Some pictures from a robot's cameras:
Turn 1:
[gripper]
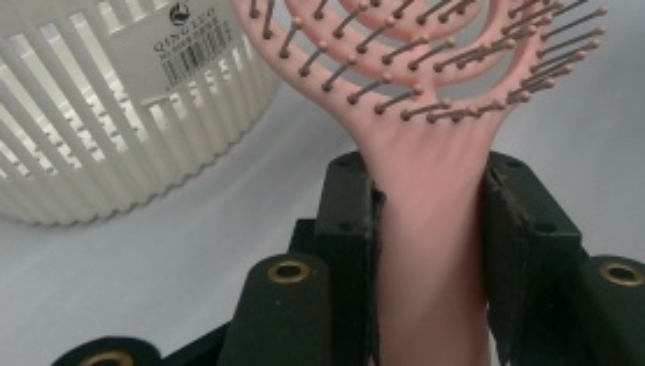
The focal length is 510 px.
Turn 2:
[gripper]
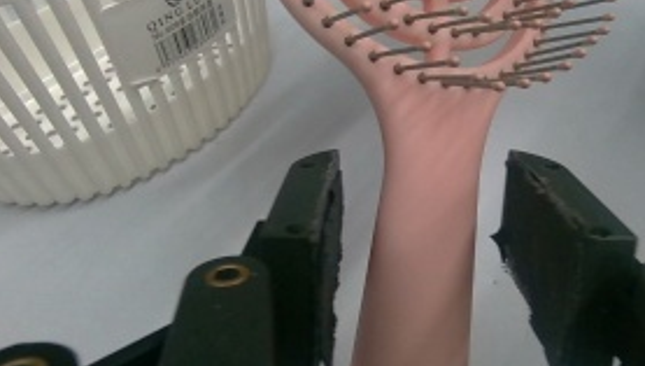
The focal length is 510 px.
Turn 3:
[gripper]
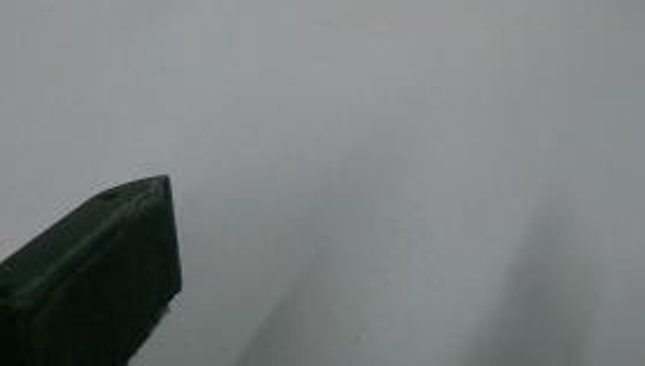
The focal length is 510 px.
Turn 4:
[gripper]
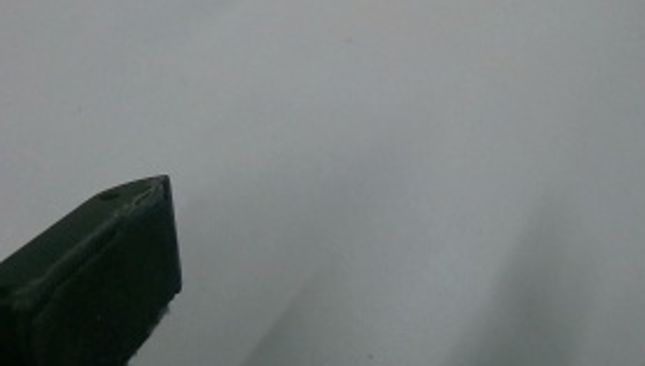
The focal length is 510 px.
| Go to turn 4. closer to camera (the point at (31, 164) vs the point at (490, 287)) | the point at (490, 287) |
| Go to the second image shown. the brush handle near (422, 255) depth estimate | 83 mm |
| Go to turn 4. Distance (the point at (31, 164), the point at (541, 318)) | 150 mm |
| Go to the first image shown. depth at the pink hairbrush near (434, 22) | 89 mm |
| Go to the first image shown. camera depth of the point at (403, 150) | 91 mm |
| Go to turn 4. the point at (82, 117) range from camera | 166 mm |
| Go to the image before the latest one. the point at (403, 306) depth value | 127 mm |
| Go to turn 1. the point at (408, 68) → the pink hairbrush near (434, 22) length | 10 mm |
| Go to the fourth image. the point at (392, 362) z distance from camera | 122 mm |
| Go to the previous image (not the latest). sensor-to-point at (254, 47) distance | 177 mm |
